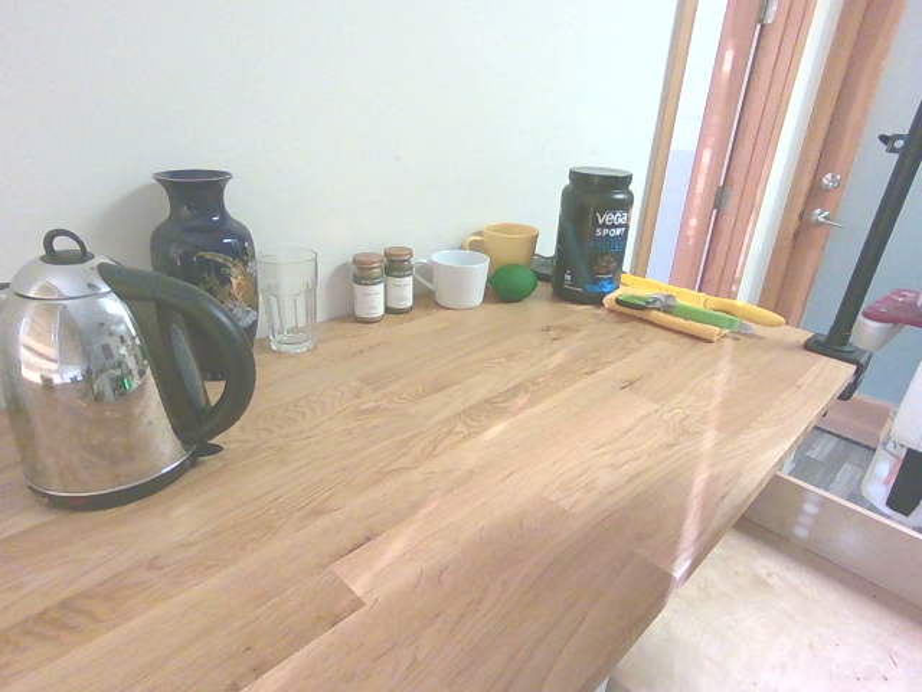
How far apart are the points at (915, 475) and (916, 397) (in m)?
0.126
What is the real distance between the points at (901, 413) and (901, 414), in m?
0.001
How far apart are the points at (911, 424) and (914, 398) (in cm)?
1.8
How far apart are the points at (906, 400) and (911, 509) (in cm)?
15.5
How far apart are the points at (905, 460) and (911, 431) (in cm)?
10.3
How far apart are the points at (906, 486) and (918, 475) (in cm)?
1.6
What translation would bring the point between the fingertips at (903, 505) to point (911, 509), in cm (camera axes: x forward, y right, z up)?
-1.1, -0.3, 0.0
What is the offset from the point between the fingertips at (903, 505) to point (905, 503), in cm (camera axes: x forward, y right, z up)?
-1.0, -0.6, 0.4
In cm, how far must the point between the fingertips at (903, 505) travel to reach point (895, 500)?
1.2
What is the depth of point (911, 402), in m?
0.378
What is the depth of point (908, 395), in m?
0.379
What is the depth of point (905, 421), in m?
0.382
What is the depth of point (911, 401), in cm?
37.8
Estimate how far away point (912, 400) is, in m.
0.377
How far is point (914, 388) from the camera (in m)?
0.376
